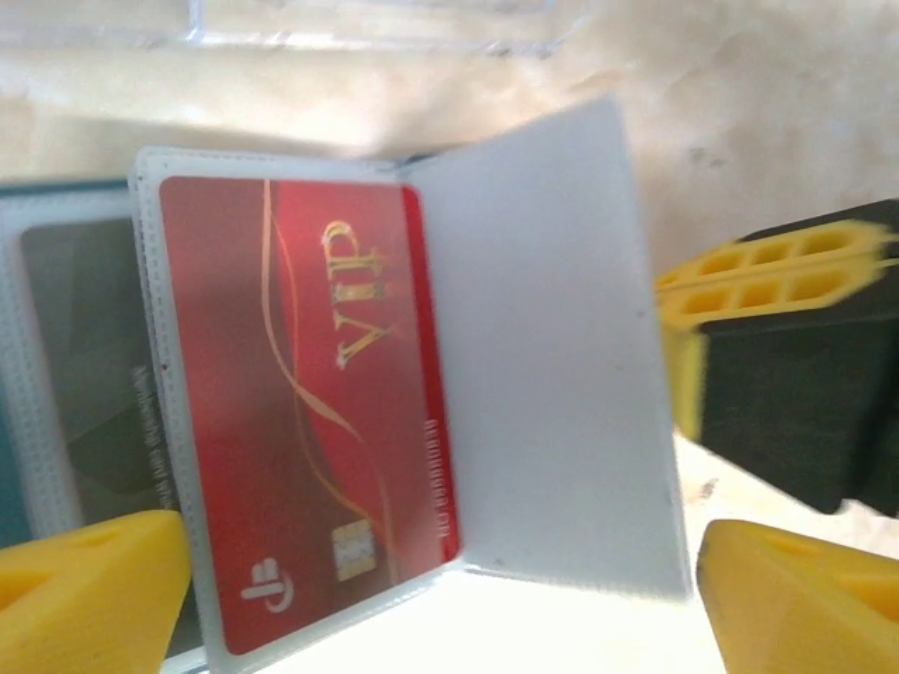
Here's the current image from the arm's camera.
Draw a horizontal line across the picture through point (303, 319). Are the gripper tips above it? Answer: no
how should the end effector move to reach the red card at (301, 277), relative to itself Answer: 28 mm to the left, 36 mm up, 32 mm forward
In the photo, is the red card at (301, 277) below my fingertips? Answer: no
